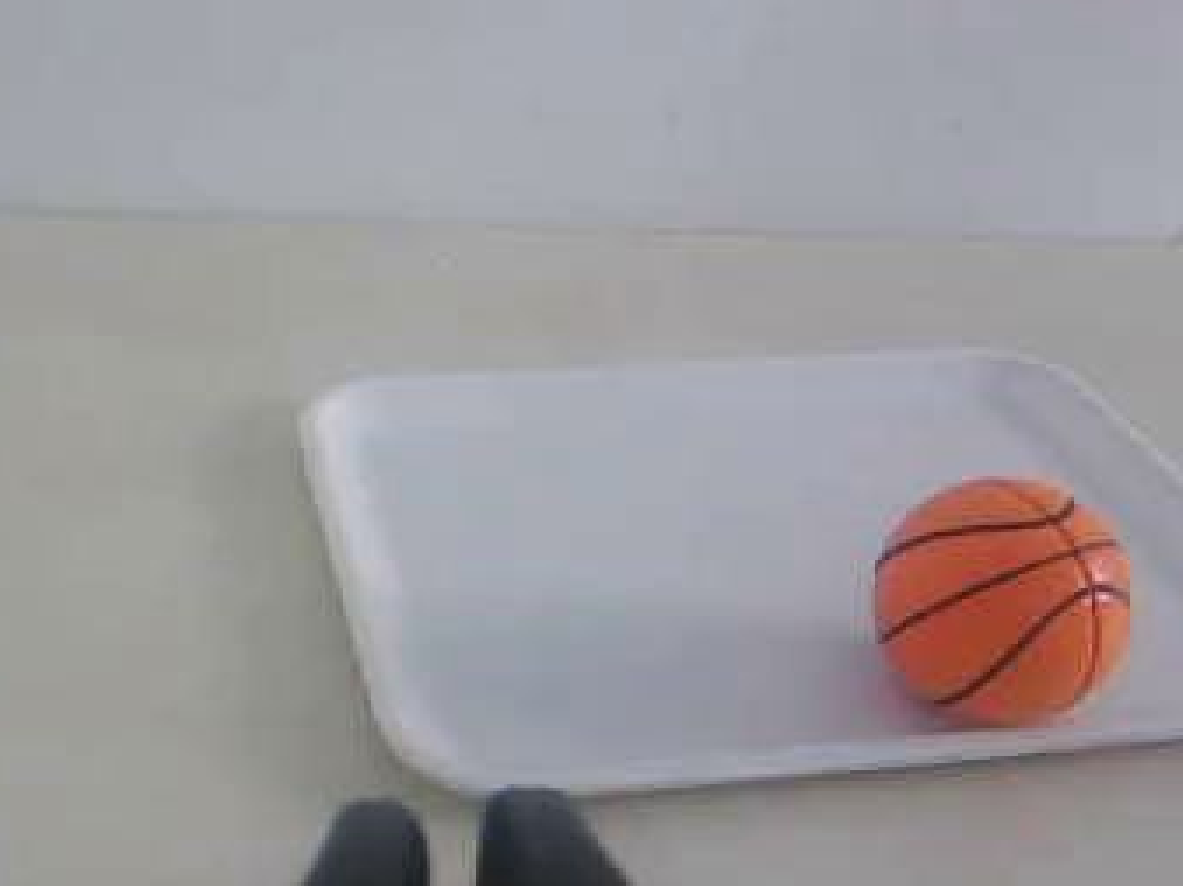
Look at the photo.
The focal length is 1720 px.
Depth check: which is nearer the camera, the orange ball or the white tray? Reply in plain English.
Looking at the orange ball and the white tray, what sits nearer the lens is the orange ball.
how far between the white tray located at (635, 551) and the orange ball located at (1002, 600)
(Unit: m) Reply in plain English.
As the crow flies, the white tray to the orange ball is 0.113 m.
How wide is the orange ball, so I know how far to open the claw in m? Reply in plain English.
The breadth of the orange ball is about 0.058 m.
